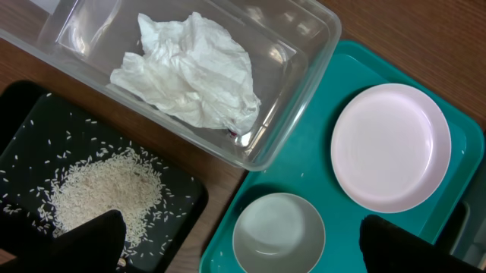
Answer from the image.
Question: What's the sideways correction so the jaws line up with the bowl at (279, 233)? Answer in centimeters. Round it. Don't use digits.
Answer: Right five centimetres

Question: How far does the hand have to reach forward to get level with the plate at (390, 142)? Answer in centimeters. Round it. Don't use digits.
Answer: Twenty-six centimetres

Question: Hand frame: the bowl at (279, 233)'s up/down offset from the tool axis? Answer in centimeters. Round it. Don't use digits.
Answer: Down twenty-one centimetres

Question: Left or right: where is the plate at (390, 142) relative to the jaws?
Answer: Right

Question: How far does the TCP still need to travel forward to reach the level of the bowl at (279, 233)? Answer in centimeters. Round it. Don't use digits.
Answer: Nineteen centimetres

